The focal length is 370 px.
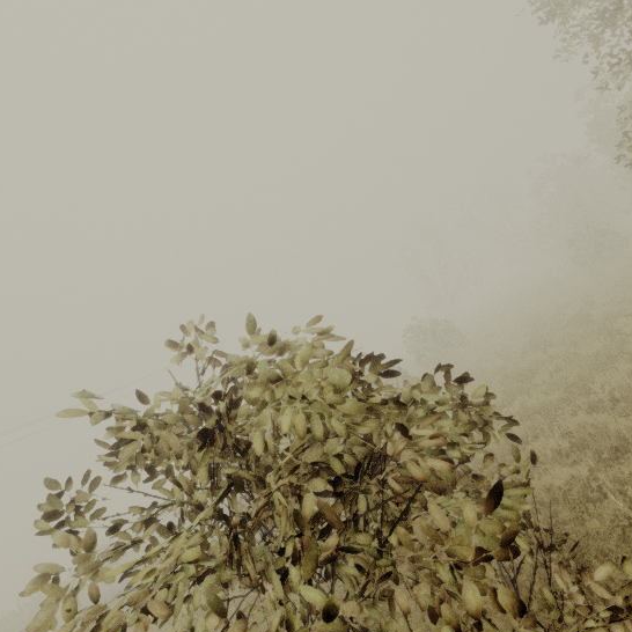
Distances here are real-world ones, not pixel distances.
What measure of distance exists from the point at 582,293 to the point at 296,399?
1513cm

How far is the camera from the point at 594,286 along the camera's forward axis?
13112 millimetres

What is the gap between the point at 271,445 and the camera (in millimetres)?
2056

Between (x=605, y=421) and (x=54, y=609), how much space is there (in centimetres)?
600

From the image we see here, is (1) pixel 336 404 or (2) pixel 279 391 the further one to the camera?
(2) pixel 279 391

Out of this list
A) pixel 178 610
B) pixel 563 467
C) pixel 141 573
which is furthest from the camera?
pixel 563 467

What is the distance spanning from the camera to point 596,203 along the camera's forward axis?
24.4m

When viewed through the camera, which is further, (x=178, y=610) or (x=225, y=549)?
(x=225, y=549)

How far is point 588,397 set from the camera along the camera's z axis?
628 centimetres

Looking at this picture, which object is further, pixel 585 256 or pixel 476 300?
pixel 476 300

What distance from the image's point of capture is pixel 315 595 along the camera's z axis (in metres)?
1.43

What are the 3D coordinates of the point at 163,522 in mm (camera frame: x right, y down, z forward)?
(-8577, 11757, 20669)

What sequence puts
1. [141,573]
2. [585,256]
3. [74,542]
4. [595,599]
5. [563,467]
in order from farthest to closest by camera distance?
[585,256] → [563,467] → [595,599] → [74,542] → [141,573]

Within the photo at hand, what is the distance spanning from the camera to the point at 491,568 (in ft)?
8.02

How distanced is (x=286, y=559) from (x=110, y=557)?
1.28 metres

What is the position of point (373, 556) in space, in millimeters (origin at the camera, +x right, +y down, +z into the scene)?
(296, 1244, 1842)

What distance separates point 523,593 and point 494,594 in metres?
2.55

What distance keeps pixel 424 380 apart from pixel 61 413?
92.9 inches

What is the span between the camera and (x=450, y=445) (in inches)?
91.9

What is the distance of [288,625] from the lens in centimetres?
150

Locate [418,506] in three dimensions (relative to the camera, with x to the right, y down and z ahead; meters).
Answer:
(0.85, 1.59, 2.98)
